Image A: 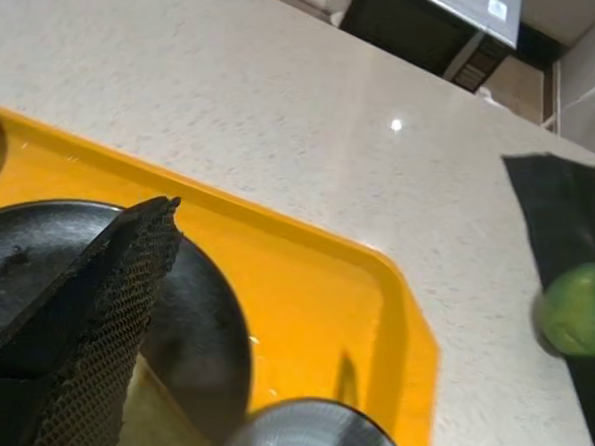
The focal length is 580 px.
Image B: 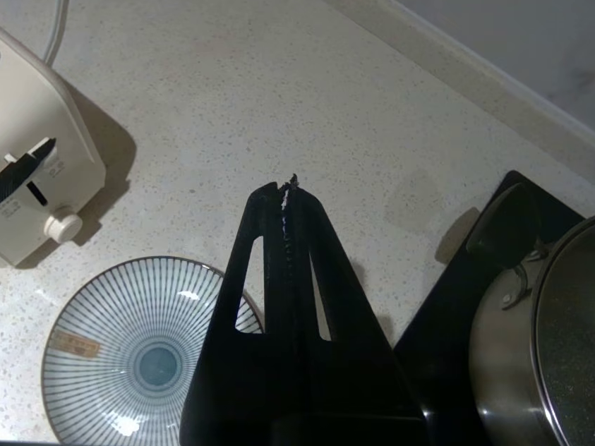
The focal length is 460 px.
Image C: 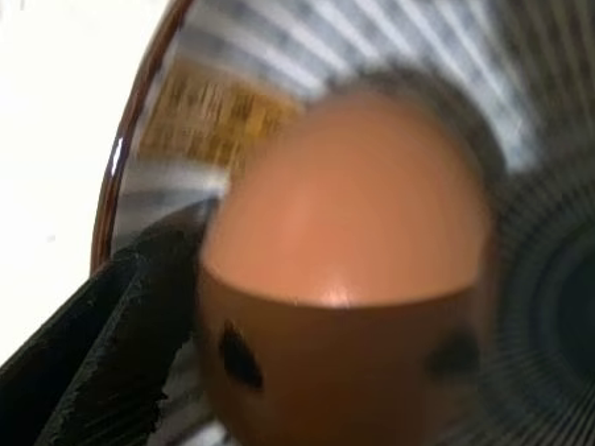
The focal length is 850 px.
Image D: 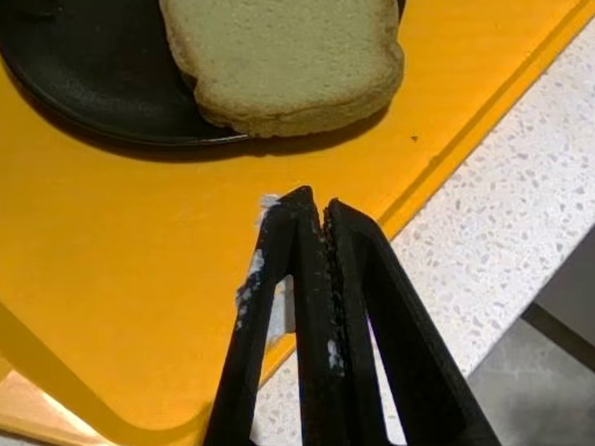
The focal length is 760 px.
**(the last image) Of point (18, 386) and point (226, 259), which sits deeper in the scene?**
Point (226, 259).

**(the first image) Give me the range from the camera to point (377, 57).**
0.56m.

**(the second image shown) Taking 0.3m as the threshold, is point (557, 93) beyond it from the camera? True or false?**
True.

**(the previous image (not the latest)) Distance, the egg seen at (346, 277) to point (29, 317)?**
0.08m.

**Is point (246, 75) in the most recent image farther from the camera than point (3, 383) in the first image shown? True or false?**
True.

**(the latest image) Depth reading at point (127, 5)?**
0.37m.

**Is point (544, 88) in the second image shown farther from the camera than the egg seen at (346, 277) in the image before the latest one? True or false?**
True.

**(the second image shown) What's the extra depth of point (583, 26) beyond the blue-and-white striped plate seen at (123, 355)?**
0.10m.

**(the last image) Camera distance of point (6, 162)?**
0.33m.

